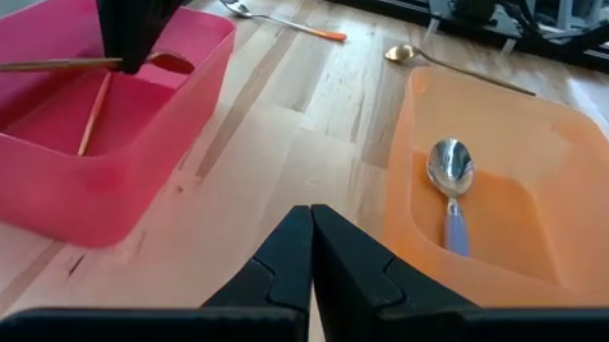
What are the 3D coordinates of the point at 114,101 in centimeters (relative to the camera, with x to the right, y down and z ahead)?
(-14.3, -5.2, 29.9)

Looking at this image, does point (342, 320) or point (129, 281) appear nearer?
point (342, 320)

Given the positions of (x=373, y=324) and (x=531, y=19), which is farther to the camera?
(x=531, y=19)

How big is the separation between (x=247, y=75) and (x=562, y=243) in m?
0.28

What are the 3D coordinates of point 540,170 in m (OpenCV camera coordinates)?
(0.176, -0.001, 0.321)

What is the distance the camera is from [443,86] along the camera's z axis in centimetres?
30.6

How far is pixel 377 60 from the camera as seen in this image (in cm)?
47.4

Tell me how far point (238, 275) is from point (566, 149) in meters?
0.31

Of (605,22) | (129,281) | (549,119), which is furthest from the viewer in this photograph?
(605,22)

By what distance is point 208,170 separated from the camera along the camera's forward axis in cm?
27.0

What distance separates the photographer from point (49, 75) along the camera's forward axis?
0.933 ft

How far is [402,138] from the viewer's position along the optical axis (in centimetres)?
24.8

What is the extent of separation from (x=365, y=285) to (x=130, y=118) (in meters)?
0.27

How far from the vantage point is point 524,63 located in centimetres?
57.0

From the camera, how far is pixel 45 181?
171 millimetres

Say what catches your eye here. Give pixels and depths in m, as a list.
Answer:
- bowl (152, 156): 0.208 m
- handle (107, 64): 0.243 m
- purple-handled spoon (451, 180): 0.299 m

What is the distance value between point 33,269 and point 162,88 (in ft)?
0.59

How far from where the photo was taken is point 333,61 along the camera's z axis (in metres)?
0.45
